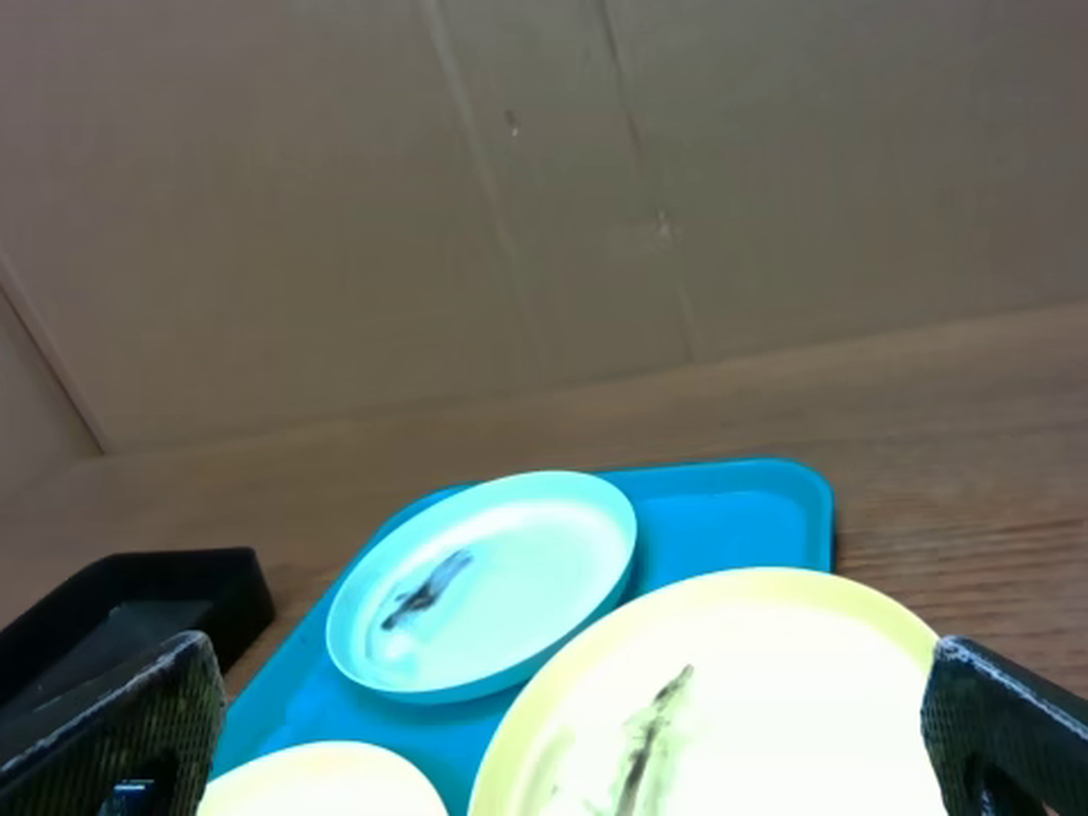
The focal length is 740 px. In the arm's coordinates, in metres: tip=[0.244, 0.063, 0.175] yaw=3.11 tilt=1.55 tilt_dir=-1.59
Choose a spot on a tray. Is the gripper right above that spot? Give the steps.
Tray: at (735, 513)
Spot straight below the gripper: below the picture
Offset right in the picture ≈ 0.038 m
Offset up in the picture ≈ 0.283 m
Picture right, in the arm's axes = (cos(yaw), sin(yaw)) = (cos(3.11), sin(3.11)) = (-1.000, 0.032)
Picture up, in the arm's axes = (-sin(yaw), cos(yaw)) = (-0.032, -1.000)
Move = offset right × picture right + offset up × picture up = 0.038 × (-1.000, 0.032) + 0.283 × (-0.032, -1.000) = (-0.047, -0.282) m
Target = tip + move = (0.244, 0.063) + (-0.047, -0.282) = (0.197, -0.219) m
Length of the move = √((-0.047)² + (-0.282)²) = 0.286 m
Lined up (within 0.02 m)? 0.286 ≥ 0.02, so no
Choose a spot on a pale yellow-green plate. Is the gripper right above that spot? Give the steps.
Pale yellow-green plate: at (320, 778)
Spot straight below the gripper: below the picture
Offset right in the picture ≈ -0.175 m
Offset up in the picture ≈ 0.153 m
Picture right, in the arm's axes = (cos(yaw), sin(yaw)) = (cos(3.11), sin(3.11)) = (-1.000, 0.032)
Picture up, in the arm's axes = (-sin(yaw), cos(yaw)) = (-0.032, -1.000)
Move = offset right × picture right + offset up × picture up = -0.175 × (-1.000, 0.032) + 0.153 × (-0.032, -1.000) = (0.170, -0.159) m
Target = tip + move = (0.244, 0.063) + (0.170, -0.159) = (0.414, -0.096) m
Length of the move = √(0.170² + (-0.159)²) = 0.233 m
Lined up (within 0.02 m)? 0.233 ≥ 0.02, so no
